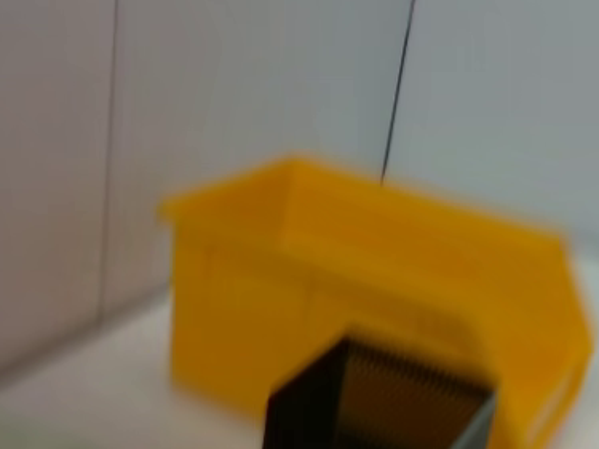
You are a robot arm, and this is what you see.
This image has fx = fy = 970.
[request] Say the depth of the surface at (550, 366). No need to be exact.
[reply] 22 inches
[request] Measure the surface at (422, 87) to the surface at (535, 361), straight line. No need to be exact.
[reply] 16 inches
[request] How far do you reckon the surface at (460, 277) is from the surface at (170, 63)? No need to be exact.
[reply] 9 inches
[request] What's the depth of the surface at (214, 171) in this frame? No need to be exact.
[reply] 27 inches
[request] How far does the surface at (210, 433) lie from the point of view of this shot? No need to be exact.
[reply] 21 inches
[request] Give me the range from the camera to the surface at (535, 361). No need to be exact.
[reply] 22 inches
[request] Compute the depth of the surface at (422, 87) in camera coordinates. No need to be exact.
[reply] 35 inches
